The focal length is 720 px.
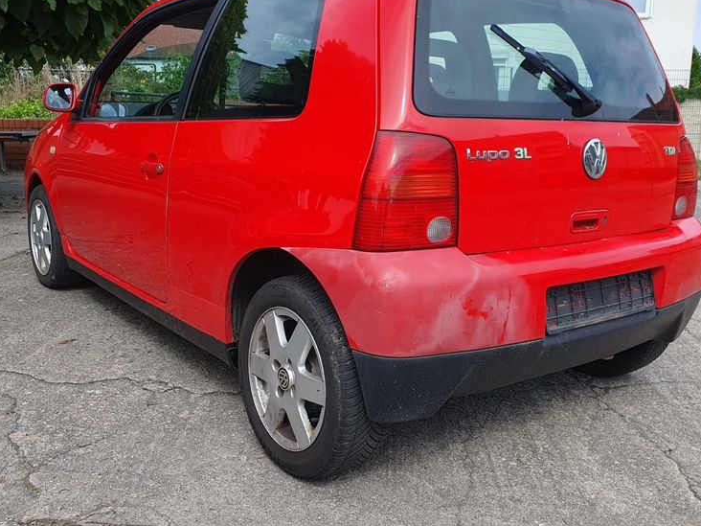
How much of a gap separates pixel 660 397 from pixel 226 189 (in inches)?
83.4

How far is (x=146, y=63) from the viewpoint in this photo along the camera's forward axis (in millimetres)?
3599

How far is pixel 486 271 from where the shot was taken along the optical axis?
2.15 meters

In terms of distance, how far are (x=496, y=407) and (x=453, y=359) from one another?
1043mm

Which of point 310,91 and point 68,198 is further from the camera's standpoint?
point 68,198

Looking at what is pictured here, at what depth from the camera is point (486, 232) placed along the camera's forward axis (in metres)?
2.21

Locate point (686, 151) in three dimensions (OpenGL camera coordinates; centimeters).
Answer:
(132, 44, -283)

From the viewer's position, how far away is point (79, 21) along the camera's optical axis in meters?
6.42

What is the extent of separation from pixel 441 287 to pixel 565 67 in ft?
3.24

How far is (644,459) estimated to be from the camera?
105 inches

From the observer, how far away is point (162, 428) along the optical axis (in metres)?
2.86

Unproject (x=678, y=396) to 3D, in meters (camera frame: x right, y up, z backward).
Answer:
(1.48, -0.60, -3.23)

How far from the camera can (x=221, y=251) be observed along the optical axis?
2663 millimetres

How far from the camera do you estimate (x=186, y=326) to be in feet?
10.0

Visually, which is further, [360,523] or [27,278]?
[27,278]

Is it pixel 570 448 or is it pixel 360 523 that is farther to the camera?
pixel 570 448

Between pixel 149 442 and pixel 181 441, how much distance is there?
4.6 inches

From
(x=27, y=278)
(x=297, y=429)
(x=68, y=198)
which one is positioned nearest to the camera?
(x=297, y=429)

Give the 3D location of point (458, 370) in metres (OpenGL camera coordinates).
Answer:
(0.32, -0.32, -2.16)

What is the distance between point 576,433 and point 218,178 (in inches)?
67.1

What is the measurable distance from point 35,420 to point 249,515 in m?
1.15

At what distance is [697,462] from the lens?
263 centimetres

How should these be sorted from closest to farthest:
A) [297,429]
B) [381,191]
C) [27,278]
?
[381,191], [297,429], [27,278]
